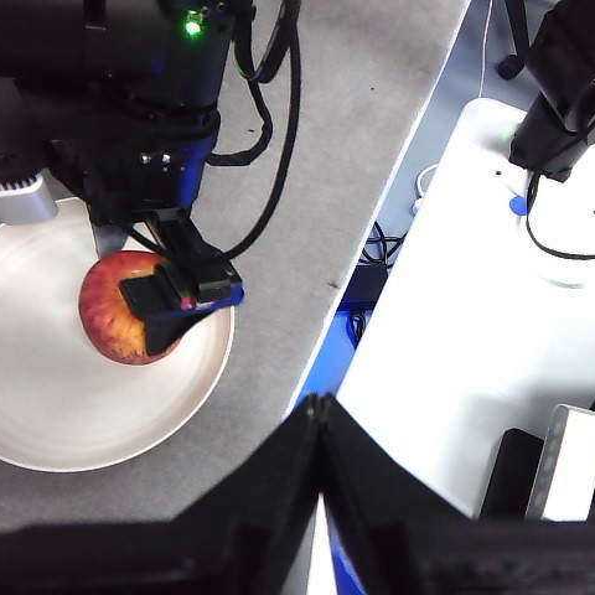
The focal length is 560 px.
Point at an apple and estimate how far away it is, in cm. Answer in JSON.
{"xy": [115, 331], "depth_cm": 33.3}
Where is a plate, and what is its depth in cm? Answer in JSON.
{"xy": [21, 381], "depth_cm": 38.5}
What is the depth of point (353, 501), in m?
0.084
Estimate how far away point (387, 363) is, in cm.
42.9
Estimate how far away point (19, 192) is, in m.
0.244
